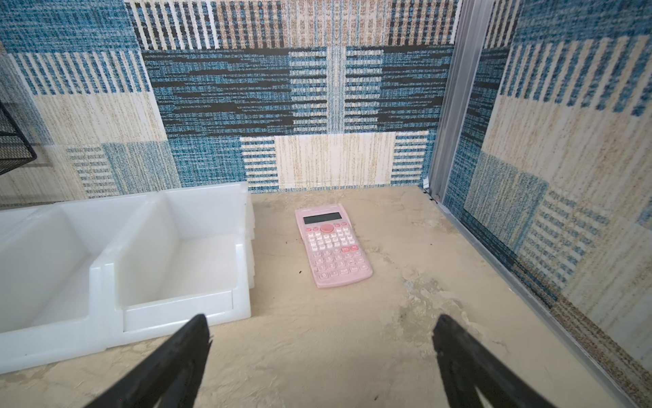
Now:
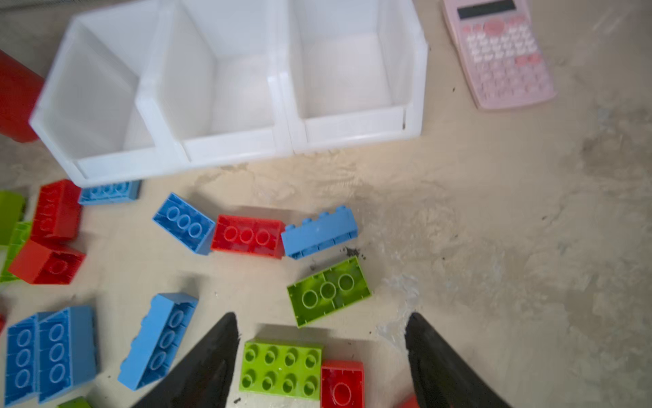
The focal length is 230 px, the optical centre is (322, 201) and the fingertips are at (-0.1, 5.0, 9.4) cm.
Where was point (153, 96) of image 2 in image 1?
out of view
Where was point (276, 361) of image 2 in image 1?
out of view
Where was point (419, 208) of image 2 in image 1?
[247, 405]
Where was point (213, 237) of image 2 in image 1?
out of view
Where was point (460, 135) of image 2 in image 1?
[301, 311]
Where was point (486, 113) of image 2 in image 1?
[323, 289]
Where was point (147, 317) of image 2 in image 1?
out of view
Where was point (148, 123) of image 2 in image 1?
out of view
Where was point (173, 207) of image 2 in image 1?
out of view
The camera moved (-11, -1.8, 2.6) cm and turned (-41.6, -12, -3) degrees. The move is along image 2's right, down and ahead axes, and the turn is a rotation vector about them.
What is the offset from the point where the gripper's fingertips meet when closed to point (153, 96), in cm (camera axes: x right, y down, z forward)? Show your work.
In image 1: out of view, so can't triangulate
Estimated depth: about 20.2 cm
Right of the camera: about -14.9 cm
Down from the camera: about -8.7 cm
From the fingertips = (right, down, depth) - fingertips = (-14.9, -8.7, 20.2) - (-0.1, 5.0, 9.4) = (-14.8, -13.7, 10.8) cm
Would the fingertips close on that exact spot? no
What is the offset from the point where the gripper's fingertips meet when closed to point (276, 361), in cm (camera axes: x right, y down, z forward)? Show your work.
In image 1: out of view, so can't triangulate
Estimated depth: about 18.3 cm
Right of the camera: about -3.7 cm
Down from the camera: about 11.9 cm
From the fingertips = (right, down, depth) - fingertips = (-3.7, 11.9, 18.3) - (-0.1, 5.0, 9.4) = (-3.6, 6.9, 8.9) cm
Would the fingertips close on that exact spot? no
